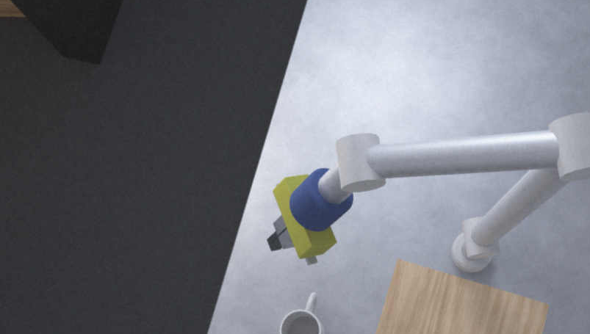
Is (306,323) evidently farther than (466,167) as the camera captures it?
Yes

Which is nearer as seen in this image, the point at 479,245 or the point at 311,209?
the point at 311,209

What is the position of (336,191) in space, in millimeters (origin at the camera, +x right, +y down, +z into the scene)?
(52, 31, 973)

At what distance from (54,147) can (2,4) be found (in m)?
0.53

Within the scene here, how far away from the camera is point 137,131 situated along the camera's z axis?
2.57m

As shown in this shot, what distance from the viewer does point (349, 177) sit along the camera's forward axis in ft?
3.04

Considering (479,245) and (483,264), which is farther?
(483,264)

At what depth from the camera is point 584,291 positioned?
138.1 cm

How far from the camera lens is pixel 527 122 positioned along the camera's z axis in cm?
147.6

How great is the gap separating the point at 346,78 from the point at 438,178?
0.27 meters

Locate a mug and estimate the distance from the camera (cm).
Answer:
[303, 325], 141.1 cm

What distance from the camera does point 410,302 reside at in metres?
1.41

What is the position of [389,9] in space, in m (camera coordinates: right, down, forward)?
(0.188, -0.315, 1.569)

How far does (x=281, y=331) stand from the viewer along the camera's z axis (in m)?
1.33

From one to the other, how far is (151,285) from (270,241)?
1.38m

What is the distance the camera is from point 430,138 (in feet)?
4.88

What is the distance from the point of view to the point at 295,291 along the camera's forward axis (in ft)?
4.70

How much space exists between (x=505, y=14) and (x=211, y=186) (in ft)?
4.00
